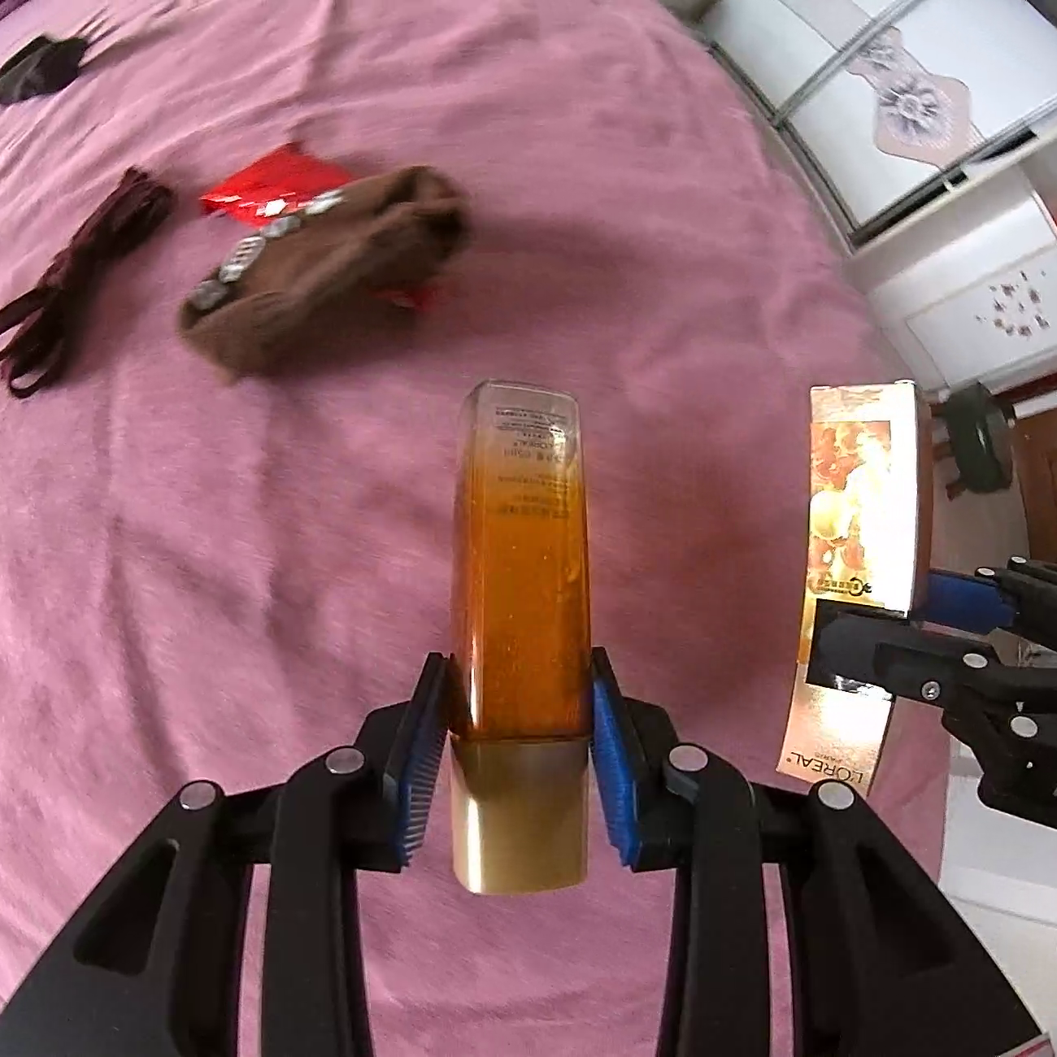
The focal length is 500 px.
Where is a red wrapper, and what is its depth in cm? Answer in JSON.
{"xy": [269, 190], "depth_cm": 12.6}
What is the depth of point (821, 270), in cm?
24.1
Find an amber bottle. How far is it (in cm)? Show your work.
Location: (520, 560)
Opposite edges: (454, 637), (589, 637)
Span in pixels = 589 - 454 = 135 px
Physical span ≈ 3.0 cm
Depth = focal length × physical span / span in pixels = 500 × 3.0 / 135 = 11.1 cm
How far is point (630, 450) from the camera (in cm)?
17.2
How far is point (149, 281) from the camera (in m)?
0.129
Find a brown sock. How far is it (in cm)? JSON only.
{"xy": [335, 260], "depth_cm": 11.5}
